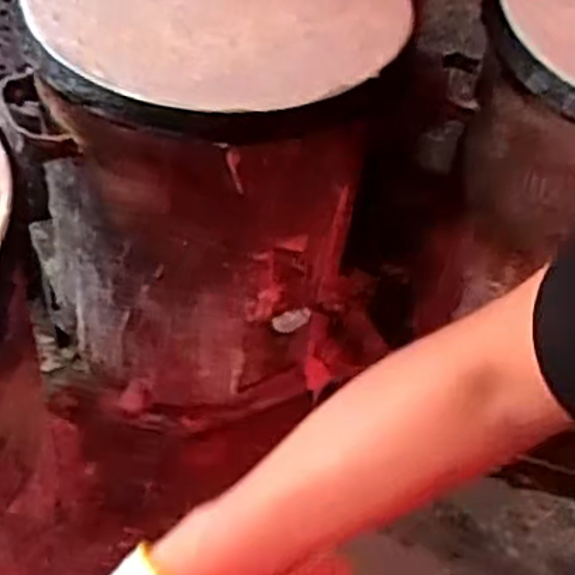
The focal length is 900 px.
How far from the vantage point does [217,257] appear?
940 mm

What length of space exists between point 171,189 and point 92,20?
173mm

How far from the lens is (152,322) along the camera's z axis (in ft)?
3.349

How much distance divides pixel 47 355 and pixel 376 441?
3.968ft

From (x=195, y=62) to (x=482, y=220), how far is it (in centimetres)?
42.0

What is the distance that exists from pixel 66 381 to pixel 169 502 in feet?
1.002

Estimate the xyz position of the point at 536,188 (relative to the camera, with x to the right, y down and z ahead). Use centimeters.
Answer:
(25.7, -10.4, 96.7)

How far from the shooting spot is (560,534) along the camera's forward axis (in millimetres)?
1412

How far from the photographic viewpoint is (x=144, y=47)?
811mm

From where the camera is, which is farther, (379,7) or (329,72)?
(379,7)

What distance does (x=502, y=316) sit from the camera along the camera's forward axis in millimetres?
426

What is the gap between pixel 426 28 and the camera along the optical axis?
1829 mm

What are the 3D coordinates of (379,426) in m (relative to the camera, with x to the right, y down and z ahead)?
(0.045, 0.069, 0.456)

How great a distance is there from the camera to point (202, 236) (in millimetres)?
908

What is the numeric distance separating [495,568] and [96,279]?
775mm

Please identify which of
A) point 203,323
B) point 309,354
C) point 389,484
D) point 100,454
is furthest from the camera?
point 100,454

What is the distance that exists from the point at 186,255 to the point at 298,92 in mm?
218

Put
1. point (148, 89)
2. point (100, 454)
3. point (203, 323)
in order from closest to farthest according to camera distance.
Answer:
point (148, 89)
point (203, 323)
point (100, 454)

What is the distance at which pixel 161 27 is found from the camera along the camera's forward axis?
81.9 centimetres

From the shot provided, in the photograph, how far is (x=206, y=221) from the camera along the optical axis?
0.889m

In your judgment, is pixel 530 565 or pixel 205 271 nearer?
pixel 205 271

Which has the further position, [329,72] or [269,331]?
[269,331]

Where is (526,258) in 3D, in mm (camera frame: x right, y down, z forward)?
(275, -34, 1079)
